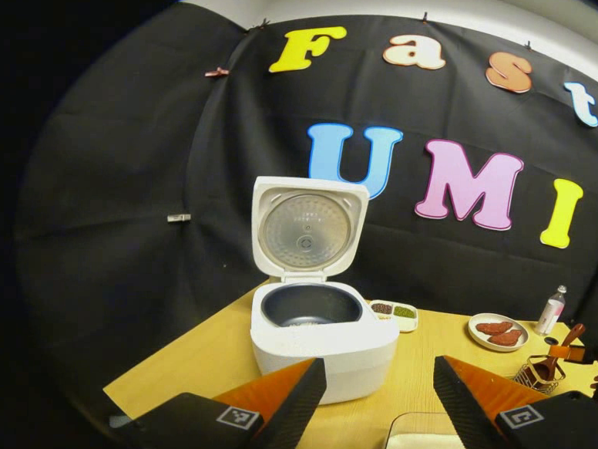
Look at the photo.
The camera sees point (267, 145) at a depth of 90 centimeters.
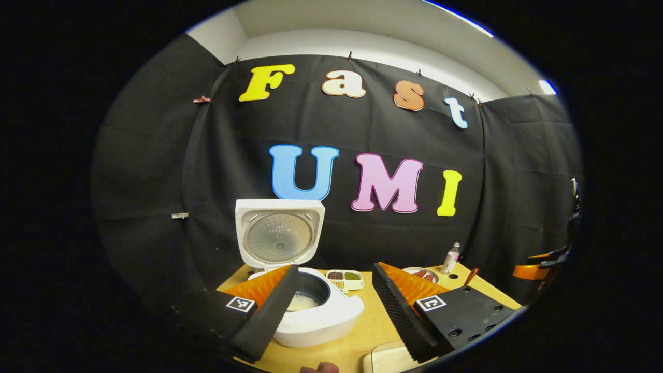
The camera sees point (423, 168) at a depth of 77 centimeters.
